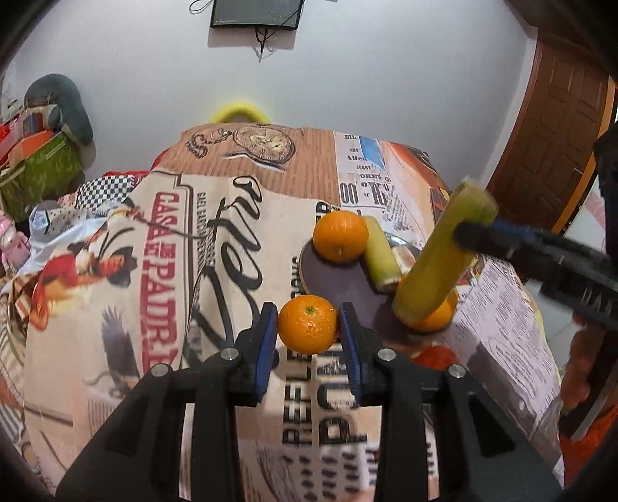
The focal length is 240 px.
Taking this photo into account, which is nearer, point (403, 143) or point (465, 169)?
point (403, 143)

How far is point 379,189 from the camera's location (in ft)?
1.382

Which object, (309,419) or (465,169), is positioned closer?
(309,419)

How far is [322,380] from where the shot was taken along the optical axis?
18.3 cm

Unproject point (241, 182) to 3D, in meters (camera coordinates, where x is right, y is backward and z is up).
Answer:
(-0.099, -0.328, 0.096)

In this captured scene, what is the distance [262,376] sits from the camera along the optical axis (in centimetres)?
7.6

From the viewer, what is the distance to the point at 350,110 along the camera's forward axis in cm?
114.6

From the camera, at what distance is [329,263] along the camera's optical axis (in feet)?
0.920

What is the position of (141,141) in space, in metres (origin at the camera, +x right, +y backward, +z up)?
(-0.899, -0.941, 0.578)

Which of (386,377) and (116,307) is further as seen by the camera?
(116,307)

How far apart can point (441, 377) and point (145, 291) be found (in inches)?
9.47

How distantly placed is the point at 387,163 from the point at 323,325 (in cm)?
46.2

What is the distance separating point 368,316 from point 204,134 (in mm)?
426

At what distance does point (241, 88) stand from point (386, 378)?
125.2 cm

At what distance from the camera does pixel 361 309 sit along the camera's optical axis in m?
0.241

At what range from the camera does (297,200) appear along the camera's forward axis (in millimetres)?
366

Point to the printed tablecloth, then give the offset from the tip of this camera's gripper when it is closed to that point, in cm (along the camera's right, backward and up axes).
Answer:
(135, 270), offset (-17.8, -6.5, 1.3)

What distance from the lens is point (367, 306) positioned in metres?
0.244

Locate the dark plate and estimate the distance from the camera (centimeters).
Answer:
(331, 281), 26.0 centimeters
